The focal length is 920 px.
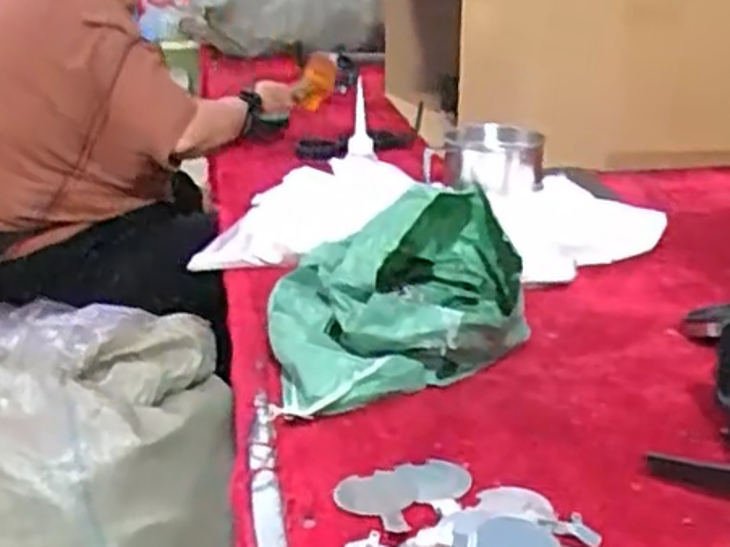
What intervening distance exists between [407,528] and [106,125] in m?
1.27

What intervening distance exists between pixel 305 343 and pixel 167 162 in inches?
37.17

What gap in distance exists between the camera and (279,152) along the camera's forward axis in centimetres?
160.0

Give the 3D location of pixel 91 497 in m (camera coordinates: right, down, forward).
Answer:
(-0.294, 0.241, 0.995)

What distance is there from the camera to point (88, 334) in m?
1.21

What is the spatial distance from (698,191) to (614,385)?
0.68 metres

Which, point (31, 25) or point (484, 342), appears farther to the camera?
point (31, 25)

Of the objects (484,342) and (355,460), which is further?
(484,342)

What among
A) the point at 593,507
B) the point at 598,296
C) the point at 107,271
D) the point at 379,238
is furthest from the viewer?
the point at 107,271

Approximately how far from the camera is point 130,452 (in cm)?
103.6

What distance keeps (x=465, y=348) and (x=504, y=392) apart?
53 millimetres

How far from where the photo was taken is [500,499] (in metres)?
0.63

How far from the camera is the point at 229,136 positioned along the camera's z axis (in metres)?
1.58

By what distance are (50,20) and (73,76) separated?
10.0 centimetres

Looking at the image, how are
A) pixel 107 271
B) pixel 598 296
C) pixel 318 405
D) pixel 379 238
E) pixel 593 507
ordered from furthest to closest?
1. pixel 107 271
2. pixel 598 296
3. pixel 379 238
4. pixel 318 405
5. pixel 593 507

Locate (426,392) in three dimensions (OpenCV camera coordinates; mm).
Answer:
(53, 102, 785)

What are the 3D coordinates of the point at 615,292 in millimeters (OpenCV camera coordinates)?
(274, 20, 994)

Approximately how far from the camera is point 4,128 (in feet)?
5.32

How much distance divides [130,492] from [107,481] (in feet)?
0.12

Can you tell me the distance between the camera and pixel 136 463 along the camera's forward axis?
1048 millimetres

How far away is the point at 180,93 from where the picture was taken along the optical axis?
5.223 ft

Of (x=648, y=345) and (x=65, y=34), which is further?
(x=65, y=34)

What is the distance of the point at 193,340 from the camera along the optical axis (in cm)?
114.6
